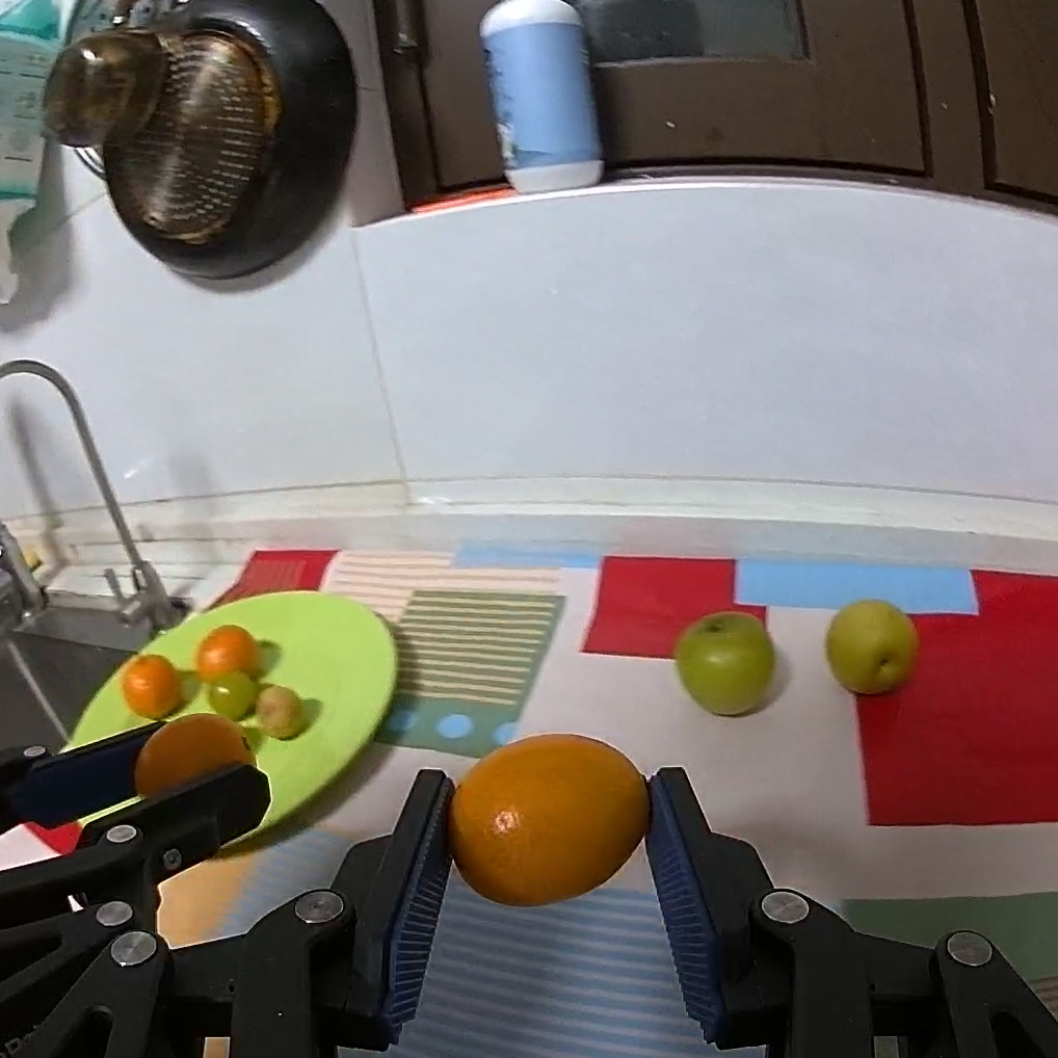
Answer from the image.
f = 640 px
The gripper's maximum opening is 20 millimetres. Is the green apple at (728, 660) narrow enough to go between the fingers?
no

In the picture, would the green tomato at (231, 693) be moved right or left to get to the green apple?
right

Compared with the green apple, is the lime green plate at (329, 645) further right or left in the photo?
left

